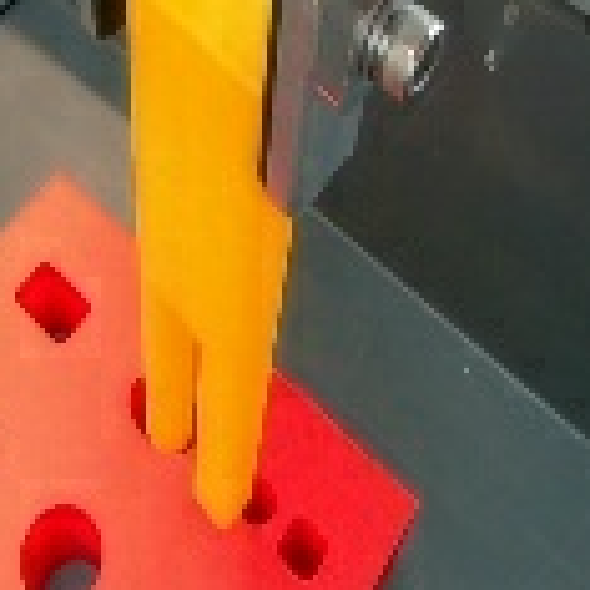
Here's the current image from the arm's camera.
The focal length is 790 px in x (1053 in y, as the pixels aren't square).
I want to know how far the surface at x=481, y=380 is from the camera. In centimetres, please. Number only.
45.8
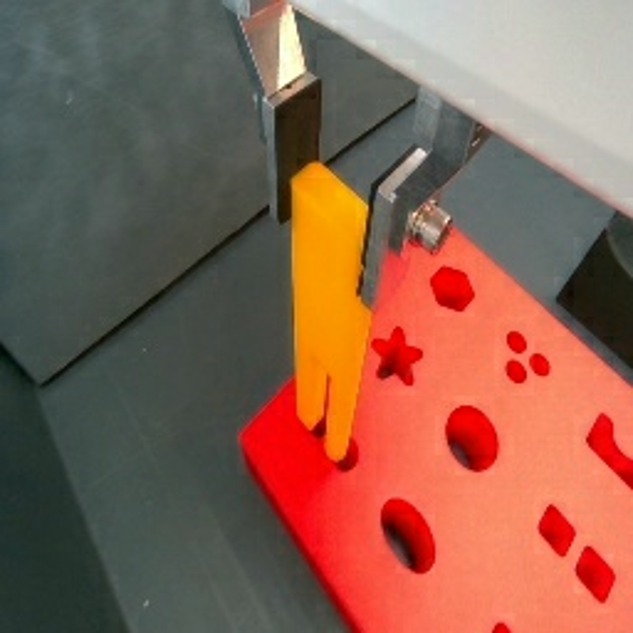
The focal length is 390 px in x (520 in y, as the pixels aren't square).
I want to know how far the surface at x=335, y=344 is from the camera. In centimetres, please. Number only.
17.7
